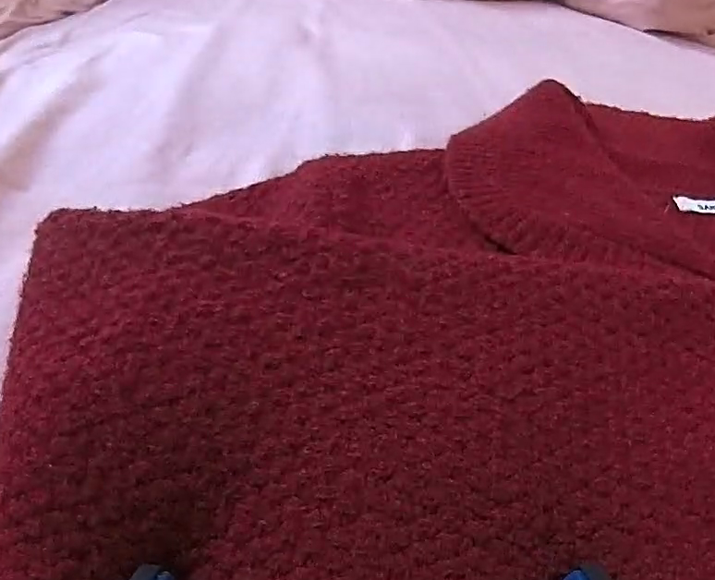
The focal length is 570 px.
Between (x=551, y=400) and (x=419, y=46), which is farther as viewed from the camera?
(x=419, y=46)

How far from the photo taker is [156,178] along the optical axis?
0.756 feet

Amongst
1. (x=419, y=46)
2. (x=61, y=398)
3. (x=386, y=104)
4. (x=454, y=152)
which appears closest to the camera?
(x=61, y=398)

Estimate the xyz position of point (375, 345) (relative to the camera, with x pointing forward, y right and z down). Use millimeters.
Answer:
(133, 4, 13)

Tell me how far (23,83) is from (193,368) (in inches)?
15.01

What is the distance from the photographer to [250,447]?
0.111 metres

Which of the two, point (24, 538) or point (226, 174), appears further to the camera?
point (226, 174)

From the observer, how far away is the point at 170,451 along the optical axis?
108mm

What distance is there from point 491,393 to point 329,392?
3.7 cm

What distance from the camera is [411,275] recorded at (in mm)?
151

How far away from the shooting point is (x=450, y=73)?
0.351 metres

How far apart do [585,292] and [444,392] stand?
0.055 m

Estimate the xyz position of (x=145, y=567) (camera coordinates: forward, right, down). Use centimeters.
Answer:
(8.9, -3.9, 4.8)

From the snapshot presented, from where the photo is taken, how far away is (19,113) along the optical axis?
0.310 metres

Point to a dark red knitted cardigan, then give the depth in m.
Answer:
(463, 424), 0.118 m

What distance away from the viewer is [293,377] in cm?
12.4

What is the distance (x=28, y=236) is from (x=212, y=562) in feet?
0.538

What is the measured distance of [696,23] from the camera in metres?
0.569
